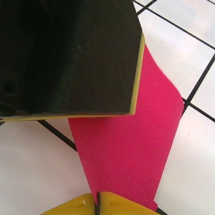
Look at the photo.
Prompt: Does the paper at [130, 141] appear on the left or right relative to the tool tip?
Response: right

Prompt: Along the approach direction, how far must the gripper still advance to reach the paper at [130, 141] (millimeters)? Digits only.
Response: 57

